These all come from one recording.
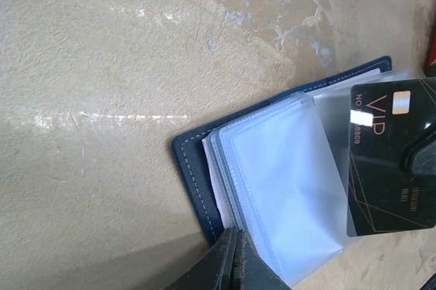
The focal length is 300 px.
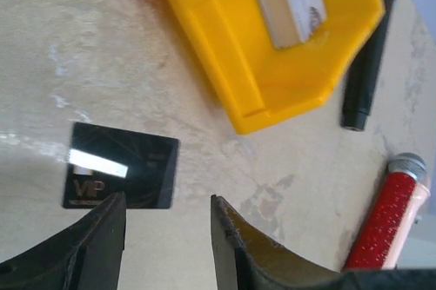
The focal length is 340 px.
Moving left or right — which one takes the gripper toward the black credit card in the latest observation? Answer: left
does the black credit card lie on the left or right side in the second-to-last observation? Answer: right
